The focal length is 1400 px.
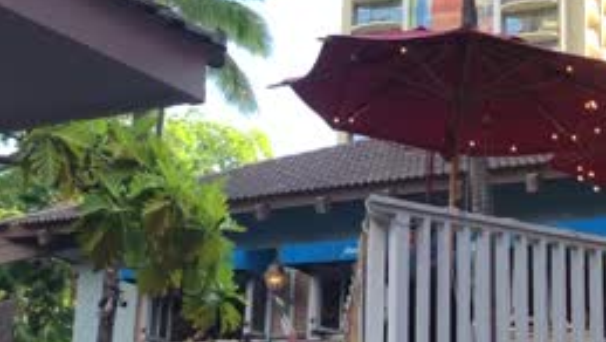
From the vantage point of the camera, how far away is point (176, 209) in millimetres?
10168

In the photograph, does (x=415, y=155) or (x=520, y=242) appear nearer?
(x=520, y=242)

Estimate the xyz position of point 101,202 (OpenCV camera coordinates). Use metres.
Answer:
(-1.48, 0.23, 10.26)

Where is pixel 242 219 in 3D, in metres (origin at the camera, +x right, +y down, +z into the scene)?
(-0.99, 0.78, 22.81)

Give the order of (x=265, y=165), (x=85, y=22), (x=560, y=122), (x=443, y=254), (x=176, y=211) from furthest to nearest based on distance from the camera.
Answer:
1. (x=265, y=165)
2. (x=560, y=122)
3. (x=176, y=211)
4. (x=443, y=254)
5. (x=85, y=22)

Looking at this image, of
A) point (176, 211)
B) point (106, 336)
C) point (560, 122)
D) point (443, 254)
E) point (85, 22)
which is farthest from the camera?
point (106, 336)

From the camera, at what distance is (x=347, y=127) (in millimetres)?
11923

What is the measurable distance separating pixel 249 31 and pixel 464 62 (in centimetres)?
1914

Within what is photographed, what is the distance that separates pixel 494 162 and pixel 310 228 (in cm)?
376

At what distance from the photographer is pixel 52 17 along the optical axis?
187 inches

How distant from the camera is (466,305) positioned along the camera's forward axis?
27.6 ft

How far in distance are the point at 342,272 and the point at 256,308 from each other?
5.90 feet

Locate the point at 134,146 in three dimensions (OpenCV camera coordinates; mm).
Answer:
(-1274, -187, 10562)

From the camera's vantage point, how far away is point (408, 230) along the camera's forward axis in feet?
27.2

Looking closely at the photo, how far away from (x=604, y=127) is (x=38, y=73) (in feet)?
26.3

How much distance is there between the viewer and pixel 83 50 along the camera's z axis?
494 cm

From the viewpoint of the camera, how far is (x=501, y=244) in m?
8.68

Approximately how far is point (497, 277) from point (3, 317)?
2252 cm

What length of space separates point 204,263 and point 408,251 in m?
2.63

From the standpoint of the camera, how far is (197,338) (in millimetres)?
22744

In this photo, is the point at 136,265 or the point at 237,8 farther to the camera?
the point at 237,8

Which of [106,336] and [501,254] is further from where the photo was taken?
[106,336]

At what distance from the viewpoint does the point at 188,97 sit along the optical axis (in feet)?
17.4
